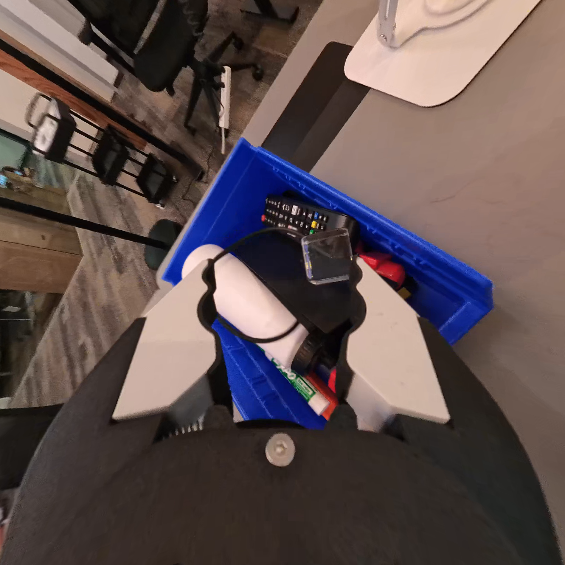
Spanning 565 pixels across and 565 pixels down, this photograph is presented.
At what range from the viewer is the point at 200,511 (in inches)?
1.63

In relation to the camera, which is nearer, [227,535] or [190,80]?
[227,535]

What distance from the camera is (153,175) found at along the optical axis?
1.866 metres

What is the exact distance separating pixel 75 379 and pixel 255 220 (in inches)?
117.77

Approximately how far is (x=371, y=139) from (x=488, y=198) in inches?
5.86

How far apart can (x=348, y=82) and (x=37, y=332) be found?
4441 mm

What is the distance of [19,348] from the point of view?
3.457m

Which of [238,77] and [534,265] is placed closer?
[534,265]

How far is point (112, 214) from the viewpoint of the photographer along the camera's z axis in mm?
2394

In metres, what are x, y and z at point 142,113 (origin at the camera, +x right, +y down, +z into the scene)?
(-1.348, -1.631, 2.314)

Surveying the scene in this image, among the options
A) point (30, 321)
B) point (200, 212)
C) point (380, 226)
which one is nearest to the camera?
point (380, 226)

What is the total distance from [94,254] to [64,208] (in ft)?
4.015

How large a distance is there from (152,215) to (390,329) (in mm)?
2253

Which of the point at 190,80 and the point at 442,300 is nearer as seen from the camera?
the point at 442,300

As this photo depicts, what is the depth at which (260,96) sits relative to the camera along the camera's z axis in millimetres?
1443

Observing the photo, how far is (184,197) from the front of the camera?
68.65 inches

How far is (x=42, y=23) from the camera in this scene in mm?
2219

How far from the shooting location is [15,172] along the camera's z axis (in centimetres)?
293.2

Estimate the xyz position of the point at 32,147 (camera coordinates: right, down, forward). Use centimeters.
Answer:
(-136.5, -74.1, 131.4)

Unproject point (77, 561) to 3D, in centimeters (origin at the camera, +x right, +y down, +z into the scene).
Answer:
(-3.1, 4.2, 3.7)

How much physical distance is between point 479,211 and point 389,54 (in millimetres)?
230

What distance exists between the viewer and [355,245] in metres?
0.228

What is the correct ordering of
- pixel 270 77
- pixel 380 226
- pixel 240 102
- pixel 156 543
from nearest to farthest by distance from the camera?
1. pixel 156 543
2. pixel 380 226
3. pixel 270 77
4. pixel 240 102
